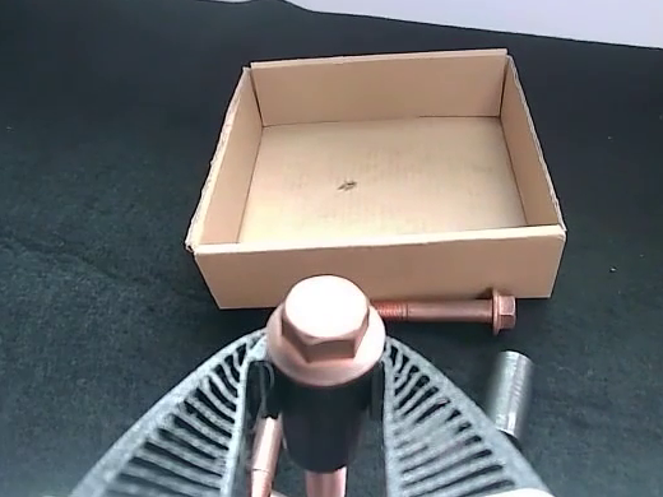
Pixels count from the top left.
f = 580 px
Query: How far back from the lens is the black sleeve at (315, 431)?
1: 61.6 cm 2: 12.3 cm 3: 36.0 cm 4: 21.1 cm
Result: 2: 12.3 cm
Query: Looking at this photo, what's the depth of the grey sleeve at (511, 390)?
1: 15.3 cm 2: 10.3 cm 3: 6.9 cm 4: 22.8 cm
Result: 4: 22.8 cm
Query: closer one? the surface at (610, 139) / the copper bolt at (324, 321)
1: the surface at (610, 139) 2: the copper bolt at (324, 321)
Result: 2: the copper bolt at (324, 321)
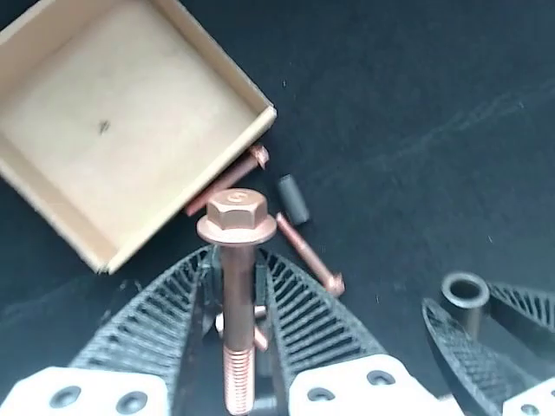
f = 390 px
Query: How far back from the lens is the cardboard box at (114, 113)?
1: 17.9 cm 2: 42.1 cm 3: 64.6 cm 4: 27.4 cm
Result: 4: 27.4 cm
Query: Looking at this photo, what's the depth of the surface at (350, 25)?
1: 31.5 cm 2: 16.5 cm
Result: 1: 31.5 cm
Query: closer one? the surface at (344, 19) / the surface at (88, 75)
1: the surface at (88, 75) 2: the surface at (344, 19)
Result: 1: the surface at (88, 75)
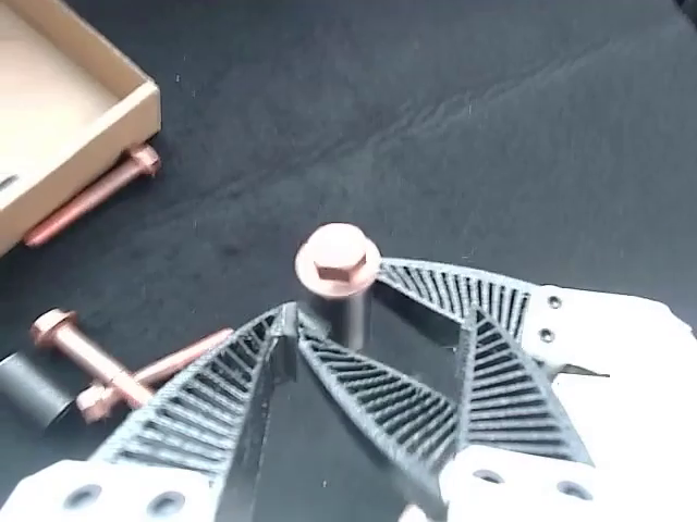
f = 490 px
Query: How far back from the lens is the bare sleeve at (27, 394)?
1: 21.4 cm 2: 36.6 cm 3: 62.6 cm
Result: 1: 21.4 cm
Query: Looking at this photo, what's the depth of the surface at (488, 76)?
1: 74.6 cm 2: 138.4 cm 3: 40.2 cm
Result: 3: 40.2 cm
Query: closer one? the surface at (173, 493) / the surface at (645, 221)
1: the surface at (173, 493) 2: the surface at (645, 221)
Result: 1: the surface at (173, 493)
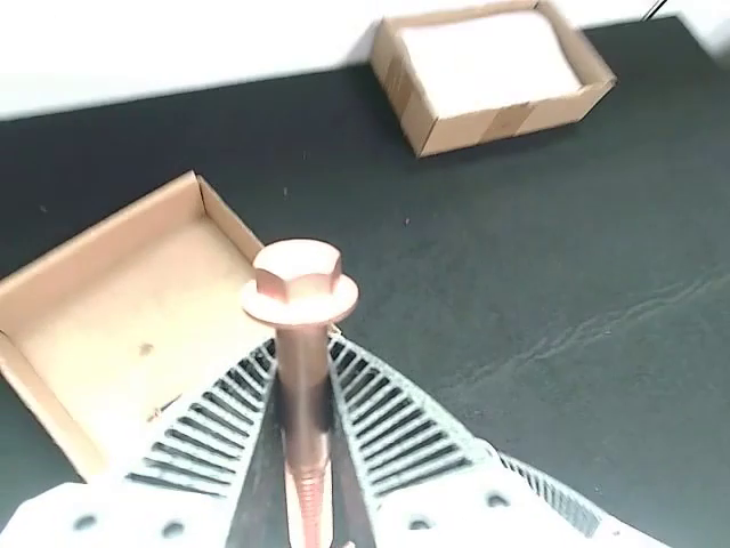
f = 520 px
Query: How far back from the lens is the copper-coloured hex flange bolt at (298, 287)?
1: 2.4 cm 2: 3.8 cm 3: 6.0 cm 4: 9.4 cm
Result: 4: 9.4 cm
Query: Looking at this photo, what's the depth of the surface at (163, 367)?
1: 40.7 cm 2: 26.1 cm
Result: 1: 40.7 cm
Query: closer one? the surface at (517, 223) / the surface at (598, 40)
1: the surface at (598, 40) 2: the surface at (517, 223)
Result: 2: the surface at (517, 223)
